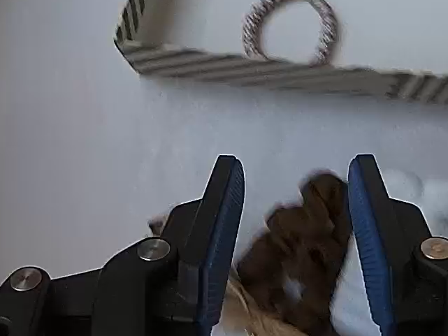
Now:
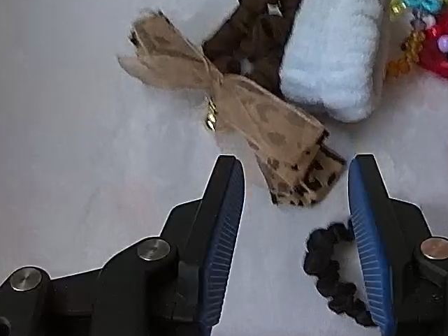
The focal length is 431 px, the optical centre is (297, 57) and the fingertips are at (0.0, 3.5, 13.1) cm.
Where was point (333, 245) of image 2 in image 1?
out of view
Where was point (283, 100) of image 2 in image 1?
out of view
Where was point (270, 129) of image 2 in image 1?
out of view
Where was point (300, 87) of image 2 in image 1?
[356, 332]
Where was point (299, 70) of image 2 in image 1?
[354, 315]
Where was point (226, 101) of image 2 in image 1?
out of view
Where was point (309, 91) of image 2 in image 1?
[365, 334]
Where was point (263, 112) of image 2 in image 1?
out of view
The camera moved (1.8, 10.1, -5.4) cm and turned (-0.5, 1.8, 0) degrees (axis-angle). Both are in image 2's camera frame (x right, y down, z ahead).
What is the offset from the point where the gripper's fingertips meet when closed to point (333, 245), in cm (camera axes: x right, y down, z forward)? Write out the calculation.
Match in image 1: out of view, so can't triangulate
Estimated depth: about 19.0 cm
Right of the camera: about 1.7 cm
Down from the camera: about 9.0 cm
From the fingertips = (right, down, depth) - fingertips = (1.7, 9.0, 19.0) - (0.0, 3.5, 13.1) = (1.7, 5.5, 5.9) cm
Would closing now pinch that exact spot? no
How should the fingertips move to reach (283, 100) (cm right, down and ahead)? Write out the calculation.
Match in image 1: out of view, so can't triangulate
Estimated depth: about 22.2 cm
Right of the camera = (x - centre x) * depth / focal length = (283 - 297) * 22.2 / 431 = -0.7 cm
Down from the camera = (y - centre y) * depth / focal length = (100 - 57) * 22.2 / 431 = 2.2 cm
From the fingertips = (right, down, depth) - fingertips = (-0.7, 2.2, 22.2) - (0.0, 3.5, 13.1) = (-0.7, -1.3, 9.1) cm
Would closing now pinch that exact spot? no
